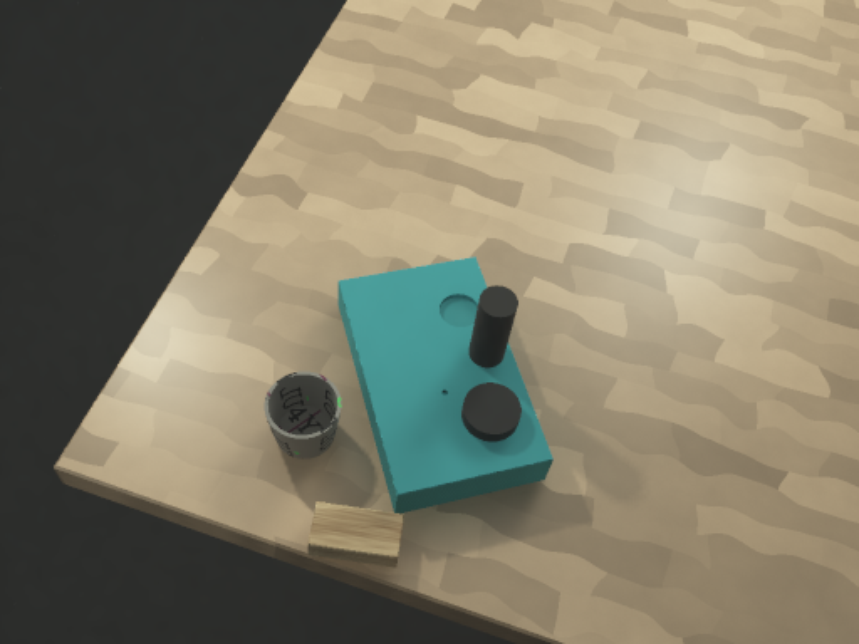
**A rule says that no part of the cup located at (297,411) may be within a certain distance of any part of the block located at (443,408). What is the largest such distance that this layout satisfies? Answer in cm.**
2.2cm

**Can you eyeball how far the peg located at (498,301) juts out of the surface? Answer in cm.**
6.6cm

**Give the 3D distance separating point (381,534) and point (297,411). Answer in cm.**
11.9cm

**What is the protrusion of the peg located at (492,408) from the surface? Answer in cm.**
1.1cm

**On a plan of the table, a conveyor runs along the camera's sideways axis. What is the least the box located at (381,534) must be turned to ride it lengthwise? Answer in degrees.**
7°

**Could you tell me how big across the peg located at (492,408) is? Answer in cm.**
4.1cm

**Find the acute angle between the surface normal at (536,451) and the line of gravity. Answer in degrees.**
1°

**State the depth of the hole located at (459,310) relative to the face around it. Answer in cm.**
0.5cm

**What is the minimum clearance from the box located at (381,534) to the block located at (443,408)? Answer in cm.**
0.7cm

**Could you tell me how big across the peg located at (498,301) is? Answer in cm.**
2.7cm

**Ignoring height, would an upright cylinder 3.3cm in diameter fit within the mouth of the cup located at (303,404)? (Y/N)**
Y

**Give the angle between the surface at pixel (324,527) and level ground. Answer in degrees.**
0°

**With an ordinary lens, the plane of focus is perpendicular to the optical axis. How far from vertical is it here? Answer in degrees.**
55°

